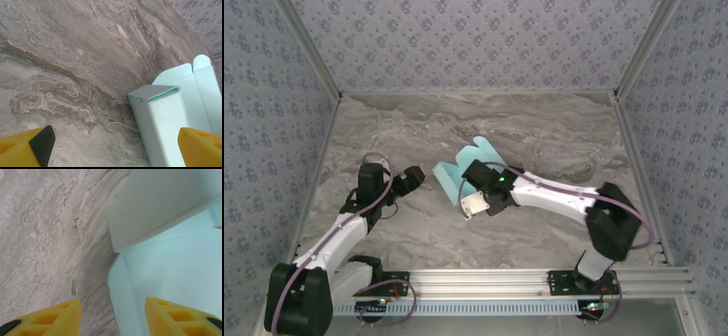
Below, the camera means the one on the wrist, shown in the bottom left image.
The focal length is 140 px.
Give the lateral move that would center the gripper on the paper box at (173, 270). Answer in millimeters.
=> 91 mm right
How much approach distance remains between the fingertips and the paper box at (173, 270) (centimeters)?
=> 9.9 cm
